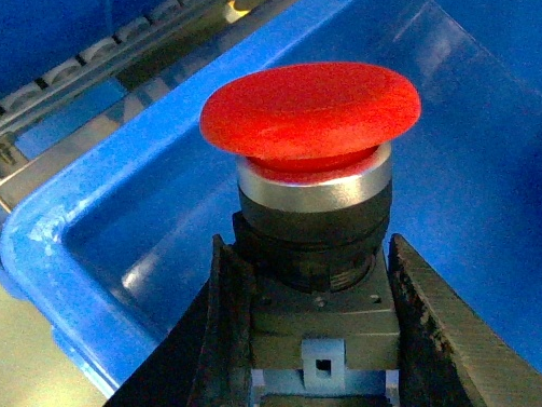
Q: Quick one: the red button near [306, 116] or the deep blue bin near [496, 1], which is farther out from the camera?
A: The deep blue bin.
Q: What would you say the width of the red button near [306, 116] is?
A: 0.039 meters.
